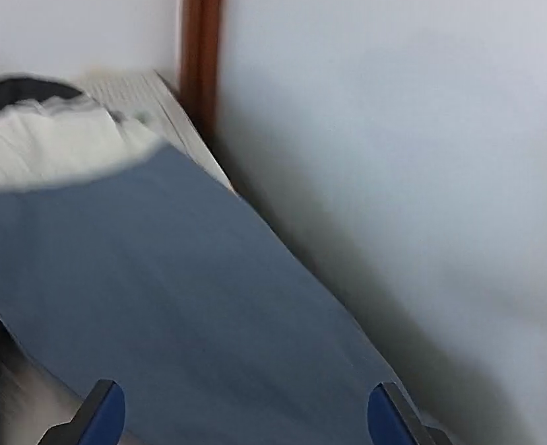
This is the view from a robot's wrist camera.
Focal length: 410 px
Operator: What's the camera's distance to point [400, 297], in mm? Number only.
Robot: 292
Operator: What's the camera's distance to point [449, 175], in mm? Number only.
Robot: 231
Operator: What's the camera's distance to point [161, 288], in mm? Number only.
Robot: 224
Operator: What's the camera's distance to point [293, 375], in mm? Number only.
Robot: 195
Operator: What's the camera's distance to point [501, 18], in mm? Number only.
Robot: 167
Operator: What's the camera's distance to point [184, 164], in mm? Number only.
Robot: 330
